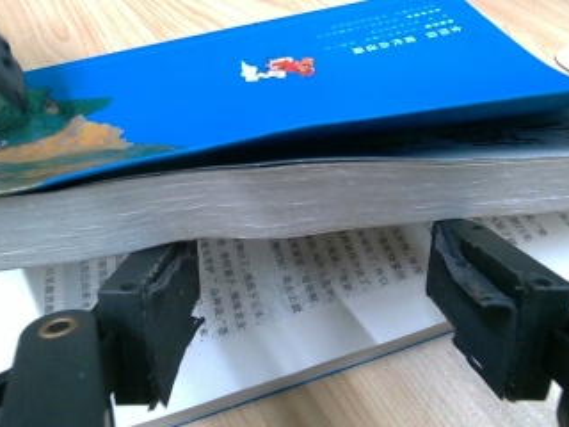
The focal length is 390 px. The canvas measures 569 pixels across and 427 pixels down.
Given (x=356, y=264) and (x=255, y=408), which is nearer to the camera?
(x=255, y=408)

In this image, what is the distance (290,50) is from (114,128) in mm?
88

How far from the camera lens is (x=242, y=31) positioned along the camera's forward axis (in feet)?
0.649

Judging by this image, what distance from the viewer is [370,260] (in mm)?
160

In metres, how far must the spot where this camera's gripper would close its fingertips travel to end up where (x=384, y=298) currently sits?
0.059

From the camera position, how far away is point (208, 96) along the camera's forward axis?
16.4 cm

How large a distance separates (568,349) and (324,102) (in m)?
0.120

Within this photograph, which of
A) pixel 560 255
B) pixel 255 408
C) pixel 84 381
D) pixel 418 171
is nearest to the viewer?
pixel 84 381

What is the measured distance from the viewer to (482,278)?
79mm

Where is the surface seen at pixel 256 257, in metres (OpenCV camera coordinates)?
(-0.012, 0.018, 0.163)

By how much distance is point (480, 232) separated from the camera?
86 millimetres

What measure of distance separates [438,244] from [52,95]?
17.3cm

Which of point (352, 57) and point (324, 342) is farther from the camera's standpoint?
point (352, 57)

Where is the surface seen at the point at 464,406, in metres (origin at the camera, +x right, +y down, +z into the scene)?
(0.063, 0.067, 0.134)

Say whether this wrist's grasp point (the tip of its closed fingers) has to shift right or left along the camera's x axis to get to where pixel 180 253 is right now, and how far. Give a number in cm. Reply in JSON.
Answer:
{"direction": "left", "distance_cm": 3.1}

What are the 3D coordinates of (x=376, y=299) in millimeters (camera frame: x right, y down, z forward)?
(36, 34, 153)

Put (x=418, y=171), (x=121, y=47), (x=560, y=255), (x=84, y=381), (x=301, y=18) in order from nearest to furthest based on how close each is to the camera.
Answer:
(x=84, y=381) < (x=418, y=171) < (x=560, y=255) < (x=301, y=18) < (x=121, y=47)

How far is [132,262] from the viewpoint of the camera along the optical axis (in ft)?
0.254

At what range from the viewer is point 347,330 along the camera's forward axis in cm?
14.7

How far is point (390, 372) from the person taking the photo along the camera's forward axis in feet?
0.459

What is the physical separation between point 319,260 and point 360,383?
0.049m

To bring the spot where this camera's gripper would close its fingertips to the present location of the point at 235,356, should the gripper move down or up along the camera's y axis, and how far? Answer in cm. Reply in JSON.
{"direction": "down", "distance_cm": 4.6}

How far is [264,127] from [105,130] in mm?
63

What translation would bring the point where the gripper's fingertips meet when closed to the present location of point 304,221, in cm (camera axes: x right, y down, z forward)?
(-0.3, -0.5, -2.0)

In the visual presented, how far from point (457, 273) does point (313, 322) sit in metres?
0.076

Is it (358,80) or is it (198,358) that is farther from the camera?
(358,80)

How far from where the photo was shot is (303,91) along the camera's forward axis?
0.162m
